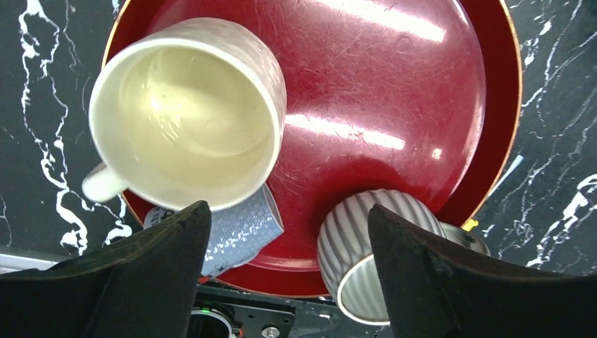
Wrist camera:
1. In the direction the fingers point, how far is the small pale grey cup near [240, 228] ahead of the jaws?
24 mm in the pointing direction.
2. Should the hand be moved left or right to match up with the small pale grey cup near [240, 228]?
Left, as far as I can tell.
